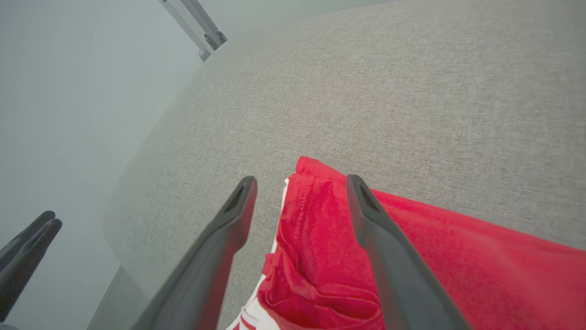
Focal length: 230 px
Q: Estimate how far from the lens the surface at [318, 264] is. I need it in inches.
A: 5.8 inches
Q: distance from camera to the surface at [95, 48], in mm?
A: 594 millimetres
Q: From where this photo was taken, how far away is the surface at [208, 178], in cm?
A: 27.6 centimetres
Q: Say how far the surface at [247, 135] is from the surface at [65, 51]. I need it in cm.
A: 63.5 centimetres
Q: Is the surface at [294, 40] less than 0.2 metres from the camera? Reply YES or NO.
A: NO
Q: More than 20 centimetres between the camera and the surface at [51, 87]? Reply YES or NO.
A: YES
